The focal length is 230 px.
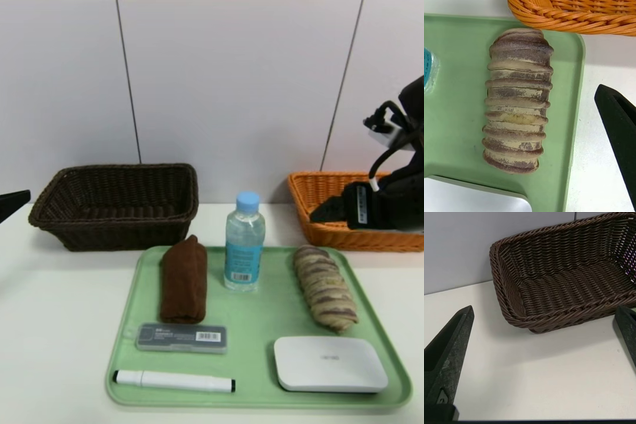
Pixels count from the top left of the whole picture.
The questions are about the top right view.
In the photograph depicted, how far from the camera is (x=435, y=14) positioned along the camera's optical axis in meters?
0.27

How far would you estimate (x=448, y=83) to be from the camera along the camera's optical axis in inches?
10.87

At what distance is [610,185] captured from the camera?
27.3 cm

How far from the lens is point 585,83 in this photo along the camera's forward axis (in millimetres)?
280

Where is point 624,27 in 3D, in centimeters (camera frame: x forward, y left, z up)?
(19.1, -6.9, 5.9)

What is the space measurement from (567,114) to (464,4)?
18.4 cm

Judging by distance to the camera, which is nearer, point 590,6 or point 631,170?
point 631,170

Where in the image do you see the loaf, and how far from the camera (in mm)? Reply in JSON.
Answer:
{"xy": [517, 98], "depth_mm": 232}

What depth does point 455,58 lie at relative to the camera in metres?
0.28

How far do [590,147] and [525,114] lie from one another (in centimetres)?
9.1

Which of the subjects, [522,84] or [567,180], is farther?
[567,180]

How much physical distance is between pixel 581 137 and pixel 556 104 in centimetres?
4.7

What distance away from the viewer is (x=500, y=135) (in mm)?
232

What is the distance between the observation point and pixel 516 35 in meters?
0.24

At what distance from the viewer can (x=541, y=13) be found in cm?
19.2

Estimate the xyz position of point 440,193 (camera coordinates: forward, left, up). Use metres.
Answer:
(0.241, 0.098, -0.096)

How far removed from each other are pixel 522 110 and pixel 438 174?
134 mm
